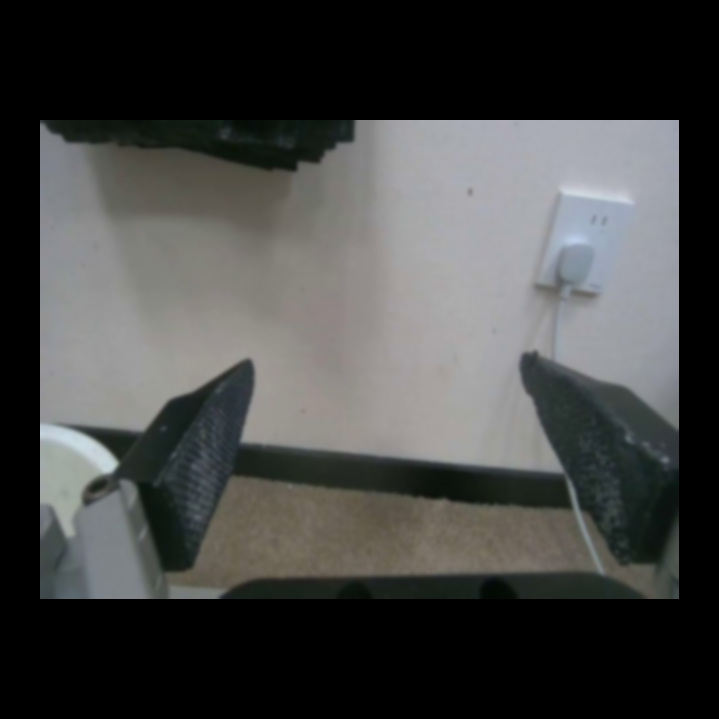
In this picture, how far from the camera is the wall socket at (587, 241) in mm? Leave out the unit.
380

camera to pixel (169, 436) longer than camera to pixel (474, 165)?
No

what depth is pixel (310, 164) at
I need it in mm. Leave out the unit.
376

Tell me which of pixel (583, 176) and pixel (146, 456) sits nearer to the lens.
pixel (146, 456)

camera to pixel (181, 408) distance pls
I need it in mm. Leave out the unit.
91

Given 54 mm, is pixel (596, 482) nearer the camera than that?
No

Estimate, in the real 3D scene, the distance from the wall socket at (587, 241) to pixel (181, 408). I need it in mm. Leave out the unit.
446

